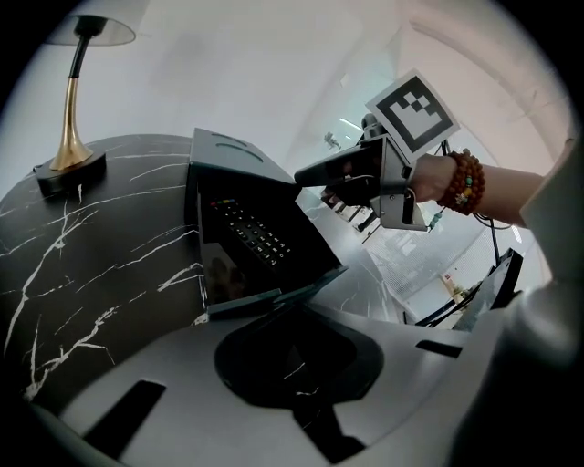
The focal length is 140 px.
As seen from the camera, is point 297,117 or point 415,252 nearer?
point 297,117

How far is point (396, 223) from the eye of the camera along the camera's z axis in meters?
0.14

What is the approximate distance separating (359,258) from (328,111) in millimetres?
1063

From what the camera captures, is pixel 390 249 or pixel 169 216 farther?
pixel 390 249

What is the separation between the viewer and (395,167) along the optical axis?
9.7 centimetres

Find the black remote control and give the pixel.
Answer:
(245, 232)

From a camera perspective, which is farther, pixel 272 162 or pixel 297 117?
pixel 297 117

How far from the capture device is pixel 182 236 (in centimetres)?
12.1

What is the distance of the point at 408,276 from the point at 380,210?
2539 millimetres

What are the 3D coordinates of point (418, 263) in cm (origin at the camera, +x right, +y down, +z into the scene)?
(203.7, 44.3, 172.9)

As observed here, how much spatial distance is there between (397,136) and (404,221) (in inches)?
3.89

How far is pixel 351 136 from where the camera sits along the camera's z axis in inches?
48.83

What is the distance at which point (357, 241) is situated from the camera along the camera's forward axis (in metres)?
0.37

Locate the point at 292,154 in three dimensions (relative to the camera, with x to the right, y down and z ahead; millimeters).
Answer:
(6, -581, 900)

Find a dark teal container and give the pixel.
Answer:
[274, 295]

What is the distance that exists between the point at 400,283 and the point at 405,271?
21.6cm

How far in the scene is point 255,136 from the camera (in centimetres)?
58.7

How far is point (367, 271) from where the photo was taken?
267mm

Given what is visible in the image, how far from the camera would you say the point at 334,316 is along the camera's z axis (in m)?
0.08
